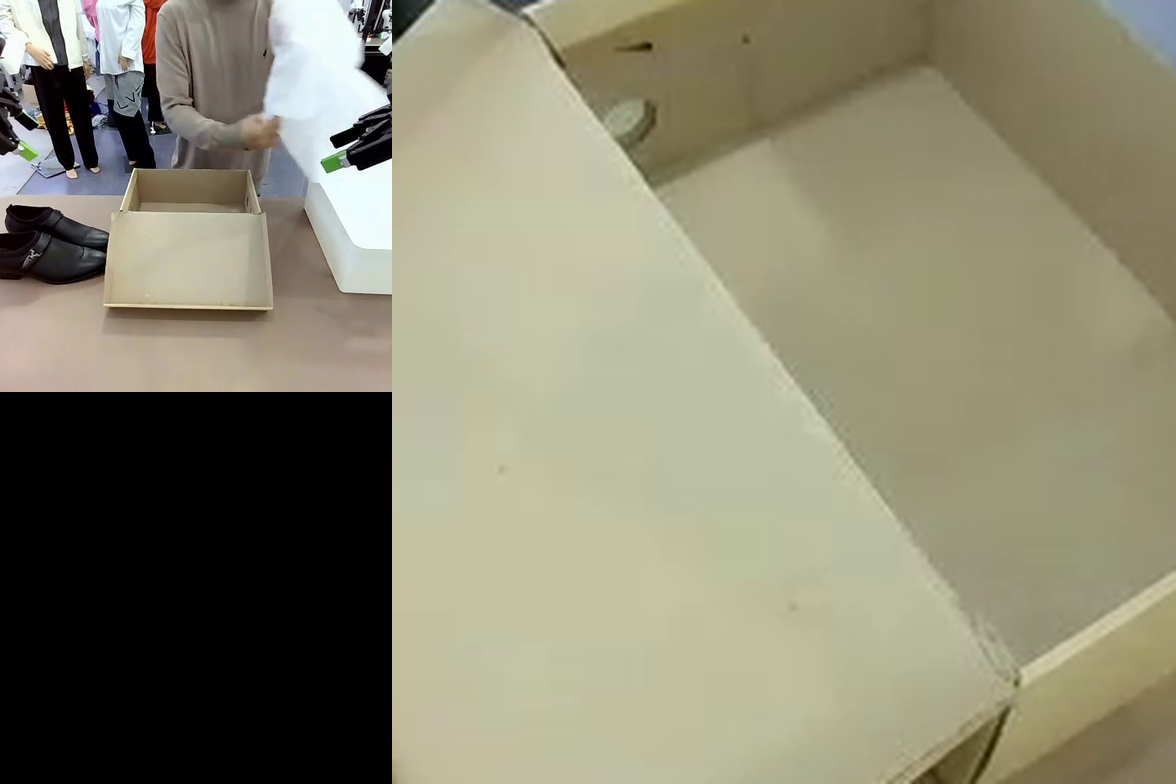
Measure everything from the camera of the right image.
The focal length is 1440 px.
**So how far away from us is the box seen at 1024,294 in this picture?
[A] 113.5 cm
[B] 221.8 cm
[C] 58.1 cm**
C

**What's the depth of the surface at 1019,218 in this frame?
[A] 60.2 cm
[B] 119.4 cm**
A

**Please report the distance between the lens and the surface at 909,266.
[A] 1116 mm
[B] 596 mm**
B

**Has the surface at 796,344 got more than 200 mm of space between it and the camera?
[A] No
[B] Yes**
B

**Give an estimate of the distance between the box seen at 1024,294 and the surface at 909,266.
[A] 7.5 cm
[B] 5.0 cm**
B

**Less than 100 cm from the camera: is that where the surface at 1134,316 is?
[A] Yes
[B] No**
A

